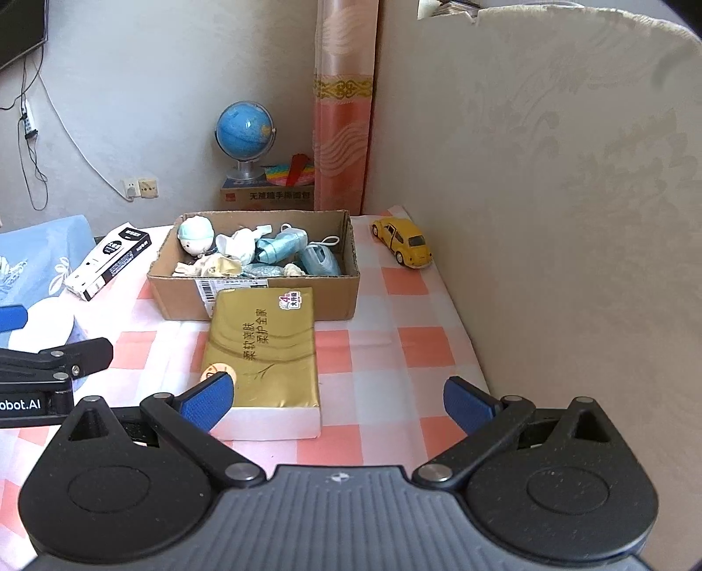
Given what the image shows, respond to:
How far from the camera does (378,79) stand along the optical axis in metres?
0.701

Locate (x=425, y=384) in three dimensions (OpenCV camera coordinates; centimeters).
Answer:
(8.3, 8.2, 31.2)

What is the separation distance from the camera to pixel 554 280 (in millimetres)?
224

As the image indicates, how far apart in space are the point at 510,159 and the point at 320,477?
319mm

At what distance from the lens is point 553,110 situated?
19.1 centimetres

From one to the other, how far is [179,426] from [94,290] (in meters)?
0.442

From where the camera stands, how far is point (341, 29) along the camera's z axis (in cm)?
58.9

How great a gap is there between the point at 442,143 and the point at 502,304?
10.03 inches

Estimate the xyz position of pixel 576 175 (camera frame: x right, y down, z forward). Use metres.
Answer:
(0.175, -0.094, 0.184)

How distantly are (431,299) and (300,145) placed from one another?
1.033 meters

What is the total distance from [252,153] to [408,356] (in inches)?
38.24

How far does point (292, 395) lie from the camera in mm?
232

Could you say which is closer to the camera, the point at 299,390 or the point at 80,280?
the point at 299,390

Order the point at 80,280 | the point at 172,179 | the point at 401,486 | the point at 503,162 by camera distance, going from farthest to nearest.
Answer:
1. the point at 172,179
2. the point at 80,280
3. the point at 503,162
4. the point at 401,486

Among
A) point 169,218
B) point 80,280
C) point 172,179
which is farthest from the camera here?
point 169,218

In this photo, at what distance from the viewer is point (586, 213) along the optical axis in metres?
0.181

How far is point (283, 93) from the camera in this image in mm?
1032

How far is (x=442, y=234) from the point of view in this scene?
1.435ft

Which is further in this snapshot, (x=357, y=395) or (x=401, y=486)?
(x=357, y=395)

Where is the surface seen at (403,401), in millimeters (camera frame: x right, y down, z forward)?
(58, 94, 297)

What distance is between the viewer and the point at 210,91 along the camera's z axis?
97.4cm

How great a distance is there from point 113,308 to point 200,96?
3.381 ft

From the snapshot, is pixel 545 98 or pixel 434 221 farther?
pixel 434 221
